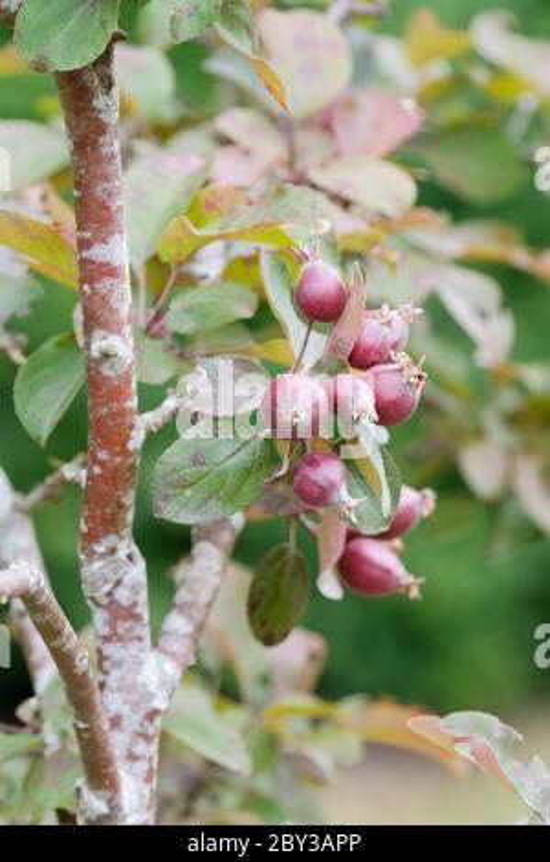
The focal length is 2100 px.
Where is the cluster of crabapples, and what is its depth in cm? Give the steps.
Location: (349, 404)
Endpoints: (323, 261), (371, 595)
Apparent size = sqrt((371 - 323)^2 + (595 - 261)^2) = 337 px
Physical size: about 11.6 cm
Depth = focal length * physical size / apparent size = 2100 * 11.6 / 337 = 72.3 cm
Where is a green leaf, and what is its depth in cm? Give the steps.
Location: (209, 477)
Endpoints: (154, 497), (274, 455)
Apparent size = sqrt((274 - 154)^2 + (497 - 455)^2) = 127 px
Physical size: about 4.4 cm
Depth = focal length * physical size / apparent size = 2100 * 4.4 / 127 = 72.8 cm
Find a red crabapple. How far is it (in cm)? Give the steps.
Location: (374, 569)
Endpoints: (343, 552), (418, 593)
Apparent size = sqrt((418 - 343)^2 + (593 - 552)^2) = 85 px
Physical size: about 3.3 cm
Depth = focal length * physical size / apparent size = 2100 * 3.3 / 85 = 81.5 cm
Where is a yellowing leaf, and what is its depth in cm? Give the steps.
Location: (241, 222)
Endpoints: (160, 244), (314, 204)
Apparent size = sqrt((314 - 160)^2 + (244 - 204)^2) = 159 px
Physical size: about 6.1 cm
Depth = focal length * physical size / apparent size = 2100 * 6.1 / 159 = 80.6 cm
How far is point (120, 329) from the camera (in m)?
0.739
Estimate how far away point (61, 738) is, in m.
0.867
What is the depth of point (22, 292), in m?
0.872
